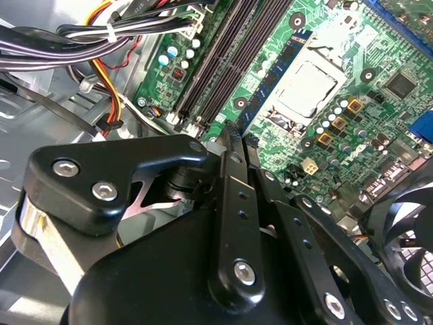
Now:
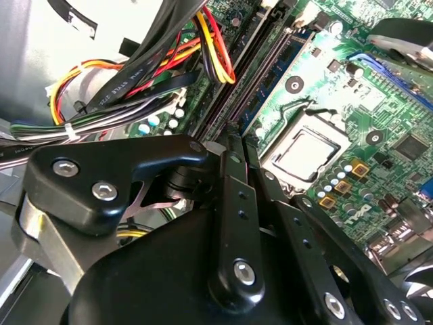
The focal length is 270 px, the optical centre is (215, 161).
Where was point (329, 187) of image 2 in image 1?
[327, 122]
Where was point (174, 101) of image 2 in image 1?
[192, 25]
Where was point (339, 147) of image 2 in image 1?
[336, 82]
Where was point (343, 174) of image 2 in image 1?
[339, 109]
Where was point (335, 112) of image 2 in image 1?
[333, 49]
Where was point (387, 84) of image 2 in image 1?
[379, 22]
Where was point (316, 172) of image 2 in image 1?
[315, 108]
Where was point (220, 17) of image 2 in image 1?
out of view
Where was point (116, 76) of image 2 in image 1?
out of view
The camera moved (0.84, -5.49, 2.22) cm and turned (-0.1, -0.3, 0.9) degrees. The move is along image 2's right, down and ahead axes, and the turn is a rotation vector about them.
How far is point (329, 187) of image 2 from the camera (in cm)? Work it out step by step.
Same point in image 1: (327, 122)
Lens distortion: small
With the camera's turn undone = (327, 122) rotated by (0.1, 0.3, -0.9) degrees = (328, 120)
Shift in y = 120 - 187 = -67 px
Pixels from centre = 120 - 161 = -41 px
Depth = (focal length × move down - pixels from centre × move ahead) / shift = (270 × (-5.49) - (-41) × 2.22) / (-67) = (-1482.3 - (-91.02)) / (-67) = -1391.28 / (-67) = 20.8 cm
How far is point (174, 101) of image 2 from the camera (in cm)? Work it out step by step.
Same point in image 1: (192, 25)
Lens distortion: small
With the camera's turn undone = (192, 25) rotated by (0.1, 0.3, -0.9) degrees = (191, 25)
Shift in y = 25 - 101 = -76 px
Pixels from centre = 25 - 161 = -136 px
Depth = (focal length × move down - pixels from centre × move ahead) / shift = (270 × (-5.49) - (-136) × 2.22) / (-76) = (-1482.3 - (-301.92)) / (-76) = -1180.38 / (-76) = 15.5 cm
